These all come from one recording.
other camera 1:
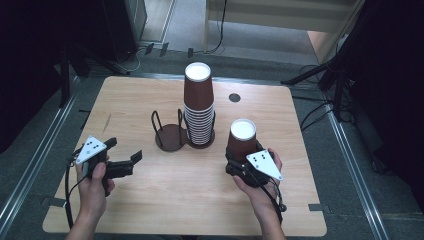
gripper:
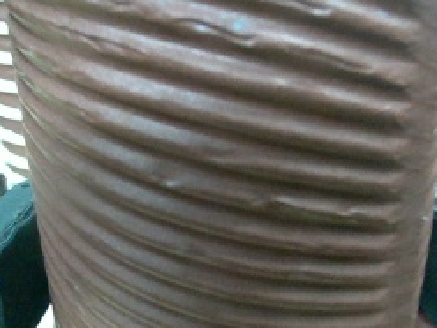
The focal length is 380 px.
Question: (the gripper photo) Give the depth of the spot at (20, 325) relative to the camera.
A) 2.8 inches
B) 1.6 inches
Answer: A

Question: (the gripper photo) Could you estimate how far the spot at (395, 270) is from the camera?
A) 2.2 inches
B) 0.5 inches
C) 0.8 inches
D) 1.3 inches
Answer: A

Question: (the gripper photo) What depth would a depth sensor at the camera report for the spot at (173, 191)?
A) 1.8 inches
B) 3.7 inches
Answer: A

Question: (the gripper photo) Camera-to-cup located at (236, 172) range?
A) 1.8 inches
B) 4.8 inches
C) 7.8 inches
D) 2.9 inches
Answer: A

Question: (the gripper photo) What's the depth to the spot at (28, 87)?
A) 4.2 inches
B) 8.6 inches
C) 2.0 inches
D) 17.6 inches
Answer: C

